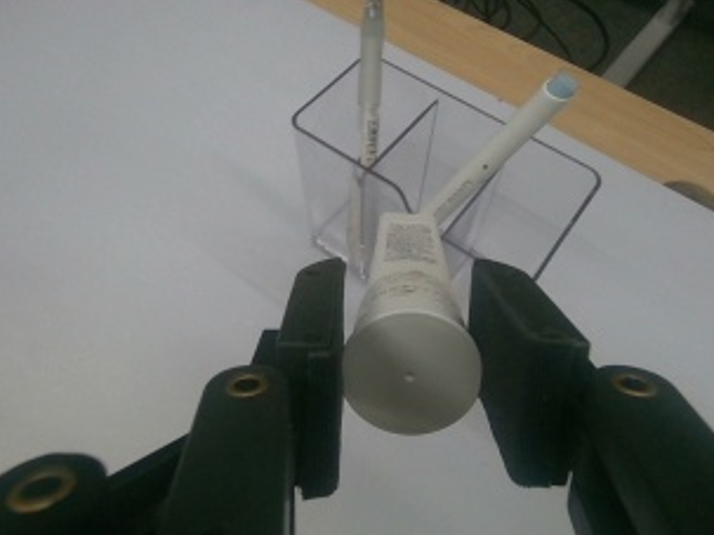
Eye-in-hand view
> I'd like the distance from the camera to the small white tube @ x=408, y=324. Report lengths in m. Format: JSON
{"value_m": 0.085}
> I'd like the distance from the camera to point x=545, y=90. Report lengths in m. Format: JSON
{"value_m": 0.207}
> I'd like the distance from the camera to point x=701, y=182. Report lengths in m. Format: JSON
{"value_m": 0.375}
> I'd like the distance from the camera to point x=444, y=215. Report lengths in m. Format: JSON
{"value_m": 0.251}
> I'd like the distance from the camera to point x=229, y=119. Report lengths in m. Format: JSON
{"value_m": 0.372}
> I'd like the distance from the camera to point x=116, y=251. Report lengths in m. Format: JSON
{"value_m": 0.314}
